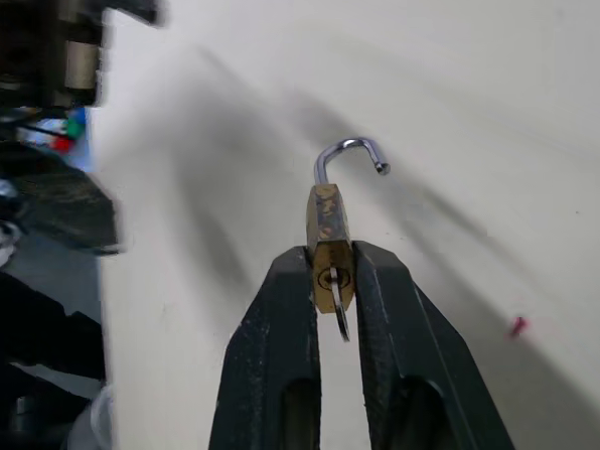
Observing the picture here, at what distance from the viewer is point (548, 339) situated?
111mm

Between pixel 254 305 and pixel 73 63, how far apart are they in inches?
4.69

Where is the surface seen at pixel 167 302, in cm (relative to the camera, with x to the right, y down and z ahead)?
(-6.8, 4.0, 20.4)

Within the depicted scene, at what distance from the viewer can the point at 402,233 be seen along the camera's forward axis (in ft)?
0.49

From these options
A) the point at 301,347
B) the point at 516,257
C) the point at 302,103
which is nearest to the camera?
the point at 301,347

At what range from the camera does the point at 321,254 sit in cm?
9.2

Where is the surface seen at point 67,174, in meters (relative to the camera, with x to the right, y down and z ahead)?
(-0.082, -0.018, 0.137)

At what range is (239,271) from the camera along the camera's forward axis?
18.6cm

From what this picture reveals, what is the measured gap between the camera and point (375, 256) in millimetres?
86

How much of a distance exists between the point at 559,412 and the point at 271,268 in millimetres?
84

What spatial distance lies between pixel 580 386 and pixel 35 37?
19.3cm

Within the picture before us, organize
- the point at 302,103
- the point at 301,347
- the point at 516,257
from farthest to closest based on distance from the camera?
the point at 302,103 > the point at 516,257 > the point at 301,347

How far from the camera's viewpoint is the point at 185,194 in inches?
9.41

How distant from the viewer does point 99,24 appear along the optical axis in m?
0.13

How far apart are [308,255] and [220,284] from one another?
0.10m

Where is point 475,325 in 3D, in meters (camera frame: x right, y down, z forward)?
(0.054, 0.031, 0.123)

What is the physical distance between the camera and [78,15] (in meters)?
0.13

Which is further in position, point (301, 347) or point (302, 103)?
point (302, 103)

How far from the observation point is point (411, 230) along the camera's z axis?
0.15 m

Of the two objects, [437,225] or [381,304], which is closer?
[381,304]

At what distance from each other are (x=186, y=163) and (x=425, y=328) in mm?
217

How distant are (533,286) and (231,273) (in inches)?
4.85

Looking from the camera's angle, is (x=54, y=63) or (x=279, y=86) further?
(x=279, y=86)
